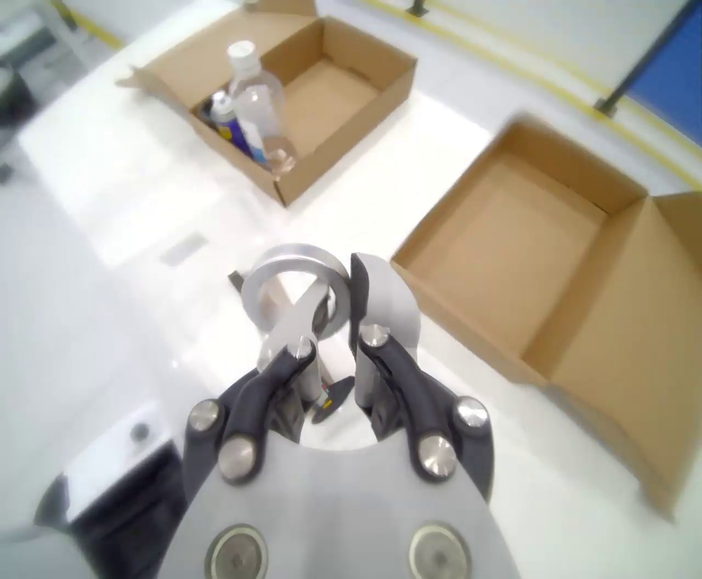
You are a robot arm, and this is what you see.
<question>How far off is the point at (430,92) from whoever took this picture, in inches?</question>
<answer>62.0 in</answer>
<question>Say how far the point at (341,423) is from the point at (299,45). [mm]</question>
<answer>634 mm</answer>
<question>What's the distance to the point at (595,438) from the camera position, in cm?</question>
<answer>29.8 cm</answer>
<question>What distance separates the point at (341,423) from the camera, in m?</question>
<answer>0.325 m</answer>
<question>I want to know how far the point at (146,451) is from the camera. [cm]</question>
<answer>33.1 cm</answer>
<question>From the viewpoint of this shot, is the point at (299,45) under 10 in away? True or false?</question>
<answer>false</answer>
